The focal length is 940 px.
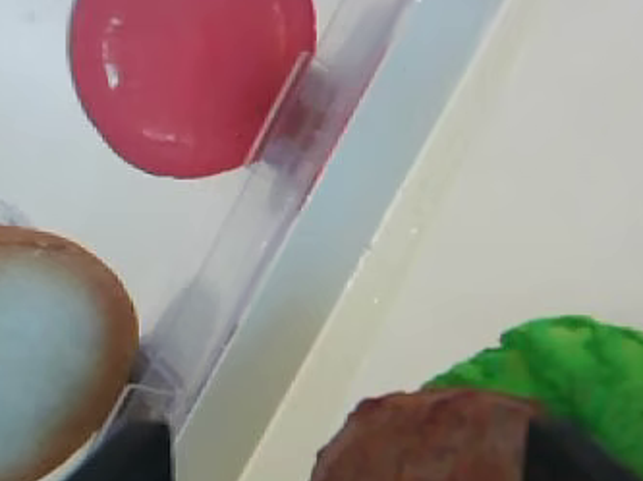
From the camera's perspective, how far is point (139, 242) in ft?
1.212

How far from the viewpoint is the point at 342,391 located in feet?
0.915

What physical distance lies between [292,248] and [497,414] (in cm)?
13.5

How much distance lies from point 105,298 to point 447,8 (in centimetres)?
14.5

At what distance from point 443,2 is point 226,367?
0.124 metres

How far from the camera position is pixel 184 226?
352 mm

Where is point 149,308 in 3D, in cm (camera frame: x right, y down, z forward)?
(-6.4, 2.5, 35.1)

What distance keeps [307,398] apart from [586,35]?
0.132 metres

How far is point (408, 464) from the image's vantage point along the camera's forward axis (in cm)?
16.1

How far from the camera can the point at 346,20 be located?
1.050ft

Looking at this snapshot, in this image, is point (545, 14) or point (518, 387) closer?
point (518, 387)

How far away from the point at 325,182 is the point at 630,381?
114 millimetres

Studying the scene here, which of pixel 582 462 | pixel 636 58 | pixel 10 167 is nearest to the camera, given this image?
pixel 582 462

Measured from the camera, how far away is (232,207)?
1.096 ft

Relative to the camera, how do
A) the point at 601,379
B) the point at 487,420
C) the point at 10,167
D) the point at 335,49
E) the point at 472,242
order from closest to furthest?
the point at 487,420 < the point at 601,379 < the point at 472,242 < the point at 335,49 < the point at 10,167

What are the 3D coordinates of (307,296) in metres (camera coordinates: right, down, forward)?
(-0.004, 0.017, 0.287)

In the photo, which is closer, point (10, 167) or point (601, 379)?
point (601, 379)

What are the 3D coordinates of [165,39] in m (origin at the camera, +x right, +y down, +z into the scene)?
(-0.045, -0.058, 0.279)

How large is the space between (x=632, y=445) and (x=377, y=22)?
16.8 cm

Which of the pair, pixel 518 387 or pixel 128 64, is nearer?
pixel 518 387

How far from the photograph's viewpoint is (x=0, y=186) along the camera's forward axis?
0.459 metres

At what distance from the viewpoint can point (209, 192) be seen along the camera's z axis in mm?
349

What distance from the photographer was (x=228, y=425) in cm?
28.9
